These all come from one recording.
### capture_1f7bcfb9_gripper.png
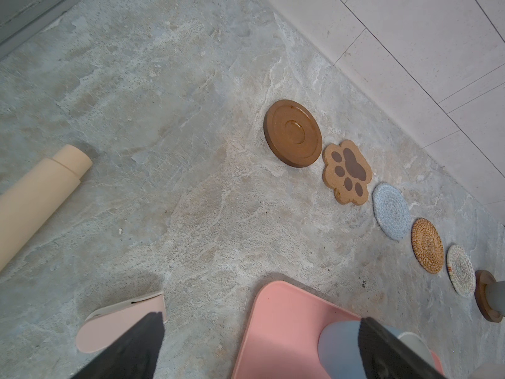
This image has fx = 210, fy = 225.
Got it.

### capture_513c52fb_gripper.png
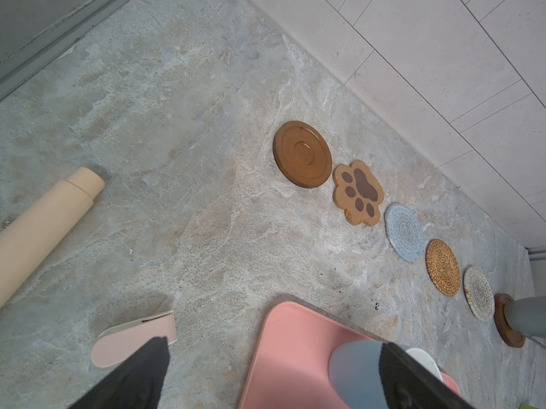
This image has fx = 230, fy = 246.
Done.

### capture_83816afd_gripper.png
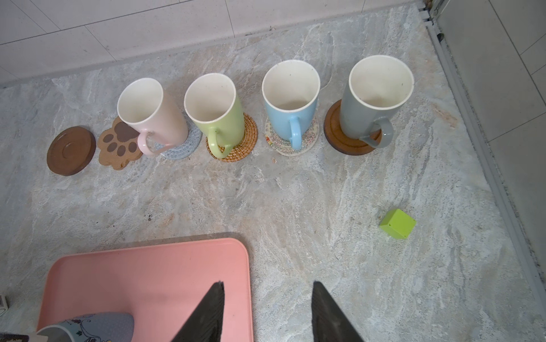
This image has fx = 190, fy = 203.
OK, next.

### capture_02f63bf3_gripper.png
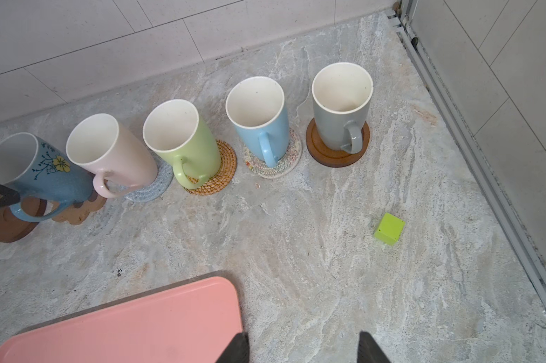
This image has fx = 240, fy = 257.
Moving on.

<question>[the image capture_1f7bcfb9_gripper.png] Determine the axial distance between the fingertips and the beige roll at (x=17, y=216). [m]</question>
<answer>0.080 m</answer>
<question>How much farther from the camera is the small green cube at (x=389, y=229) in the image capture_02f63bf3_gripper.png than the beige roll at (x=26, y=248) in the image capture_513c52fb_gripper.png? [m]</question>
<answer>0.148 m</answer>
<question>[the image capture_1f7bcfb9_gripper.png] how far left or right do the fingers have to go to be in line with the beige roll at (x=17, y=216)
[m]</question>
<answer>0.194 m left</answer>
